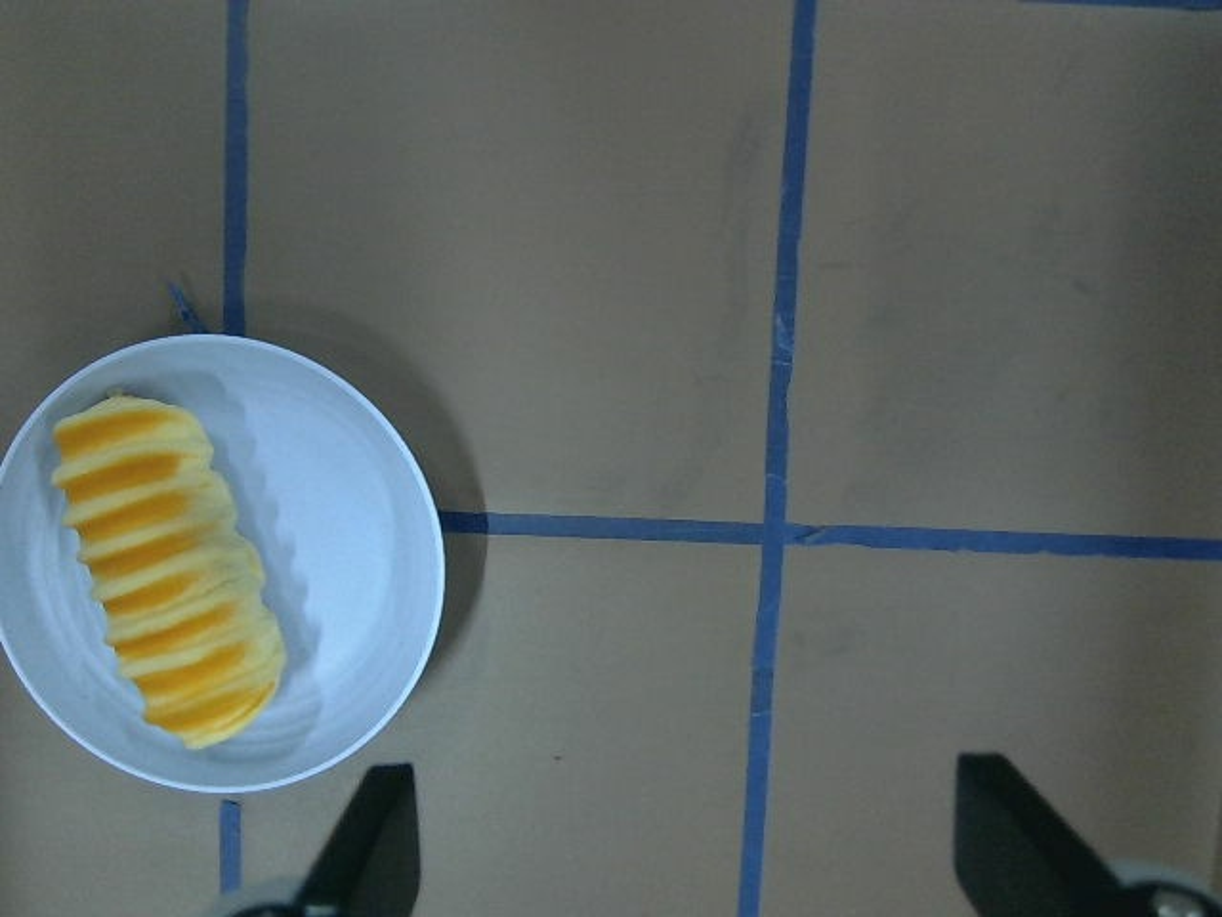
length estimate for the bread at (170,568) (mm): 151
